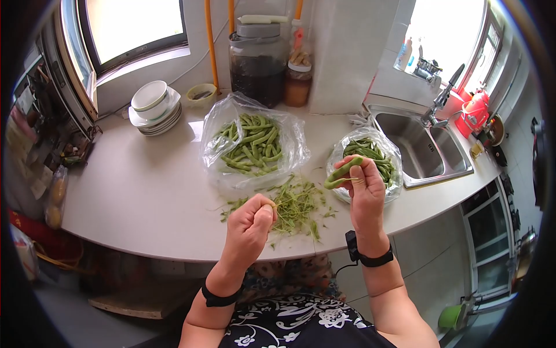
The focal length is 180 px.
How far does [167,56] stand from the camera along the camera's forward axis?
0.50 m

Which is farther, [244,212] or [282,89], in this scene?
[282,89]

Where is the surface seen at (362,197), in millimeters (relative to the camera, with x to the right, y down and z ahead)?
(127, 46, 240)

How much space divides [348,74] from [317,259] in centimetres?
56.4

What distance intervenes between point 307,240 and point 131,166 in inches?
24.04

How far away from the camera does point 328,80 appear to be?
457 mm

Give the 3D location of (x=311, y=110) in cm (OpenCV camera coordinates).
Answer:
(11.8, -18.7, 56.4)

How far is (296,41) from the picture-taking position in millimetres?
438

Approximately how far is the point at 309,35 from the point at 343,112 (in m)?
0.28

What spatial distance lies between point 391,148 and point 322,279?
0.45m

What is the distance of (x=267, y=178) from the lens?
378 millimetres

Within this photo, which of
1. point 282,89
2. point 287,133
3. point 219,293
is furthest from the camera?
point 282,89

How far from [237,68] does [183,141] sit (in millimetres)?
274

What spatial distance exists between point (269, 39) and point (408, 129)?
2.691 ft

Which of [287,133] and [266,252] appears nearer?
[266,252]

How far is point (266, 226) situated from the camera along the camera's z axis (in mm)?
216

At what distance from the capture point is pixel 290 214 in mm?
374

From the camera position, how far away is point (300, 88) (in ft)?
1.78

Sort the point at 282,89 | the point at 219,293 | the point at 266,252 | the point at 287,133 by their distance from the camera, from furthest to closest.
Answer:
the point at 282,89 > the point at 287,133 > the point at 266,252 > the point at 219,293

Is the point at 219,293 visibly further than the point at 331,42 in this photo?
No

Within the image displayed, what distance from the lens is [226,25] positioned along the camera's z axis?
0.40 metres

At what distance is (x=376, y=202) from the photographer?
23.1 centimetres

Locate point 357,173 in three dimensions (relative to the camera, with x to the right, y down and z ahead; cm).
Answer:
(12.5, 1.1, 25.8)
